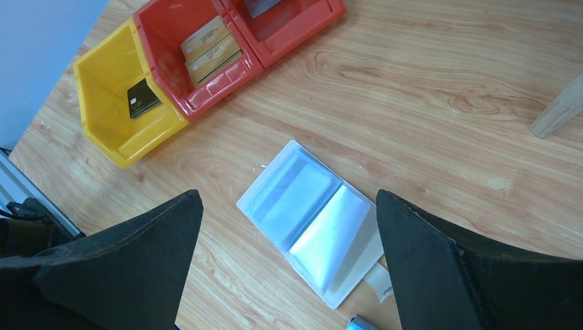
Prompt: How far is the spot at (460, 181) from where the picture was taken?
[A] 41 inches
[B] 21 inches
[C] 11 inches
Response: [C] 11 inches

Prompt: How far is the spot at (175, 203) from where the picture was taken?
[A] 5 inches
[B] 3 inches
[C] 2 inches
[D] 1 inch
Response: [A] 5 inches

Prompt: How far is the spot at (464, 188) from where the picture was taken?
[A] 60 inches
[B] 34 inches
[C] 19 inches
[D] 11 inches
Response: [D] 11 inches

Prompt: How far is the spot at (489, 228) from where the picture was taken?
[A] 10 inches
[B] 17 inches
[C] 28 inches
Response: [A] 10 inches

